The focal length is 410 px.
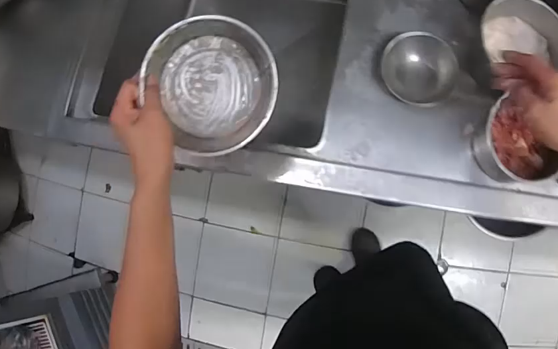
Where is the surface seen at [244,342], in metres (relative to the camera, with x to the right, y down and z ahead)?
(-0.138, 0.608, 1.386)

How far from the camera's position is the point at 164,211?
0.461m

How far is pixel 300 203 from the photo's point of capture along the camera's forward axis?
1.466 metres

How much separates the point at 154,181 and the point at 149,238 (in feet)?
0.212

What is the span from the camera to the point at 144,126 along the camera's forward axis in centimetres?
45.7

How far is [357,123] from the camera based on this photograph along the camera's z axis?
0.690 meters

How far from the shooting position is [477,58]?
2.194ft

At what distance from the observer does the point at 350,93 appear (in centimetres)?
69.5

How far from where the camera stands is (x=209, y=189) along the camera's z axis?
151.2 cm

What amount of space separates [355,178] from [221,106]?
24.4cm

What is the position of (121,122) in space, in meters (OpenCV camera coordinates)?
(-0.191, -0.059, 0.460)

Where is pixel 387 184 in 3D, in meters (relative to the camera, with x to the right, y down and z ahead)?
(0.175, 0.017, 0.645)

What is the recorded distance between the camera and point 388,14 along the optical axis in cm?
69.4

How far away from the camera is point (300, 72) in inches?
39.86
